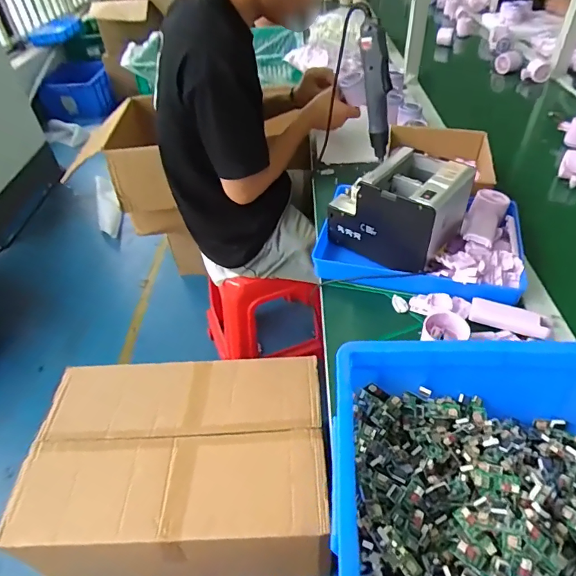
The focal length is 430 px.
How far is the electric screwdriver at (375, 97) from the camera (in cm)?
69.0
